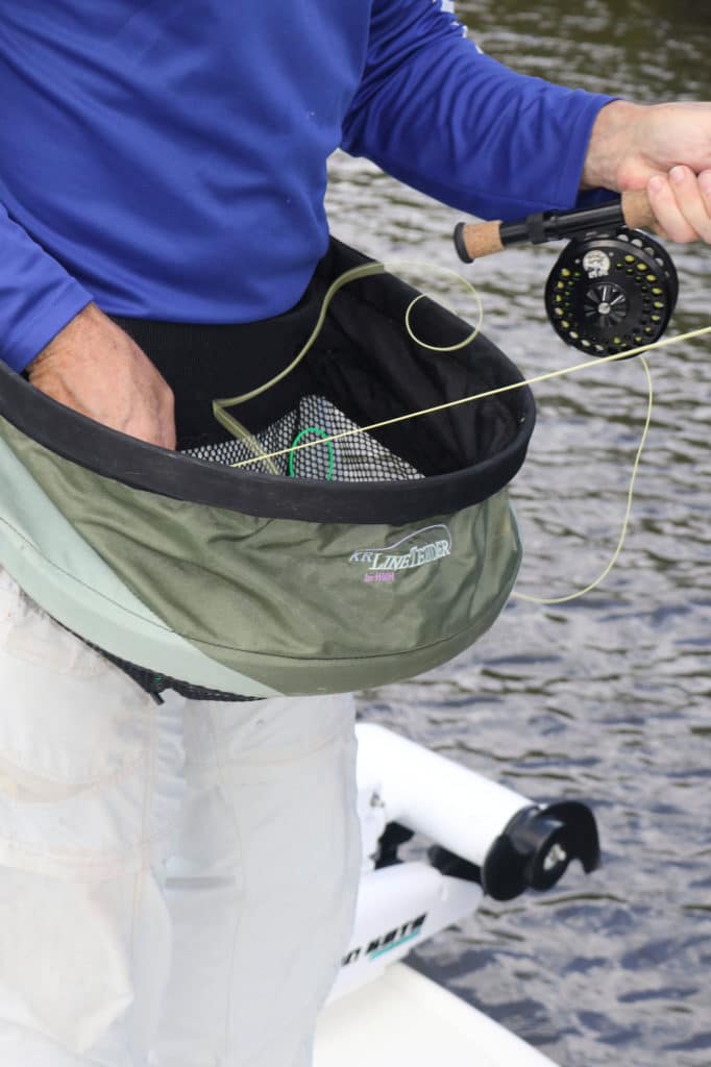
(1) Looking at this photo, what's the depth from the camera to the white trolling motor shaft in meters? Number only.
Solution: 2.64
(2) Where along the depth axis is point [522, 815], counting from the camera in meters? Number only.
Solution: 2.63
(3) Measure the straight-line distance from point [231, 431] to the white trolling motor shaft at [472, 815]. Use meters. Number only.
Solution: 0.89
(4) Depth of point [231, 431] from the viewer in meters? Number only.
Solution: 1.89
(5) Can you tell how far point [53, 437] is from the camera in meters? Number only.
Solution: 1.66
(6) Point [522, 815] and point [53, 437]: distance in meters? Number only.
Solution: 1.12
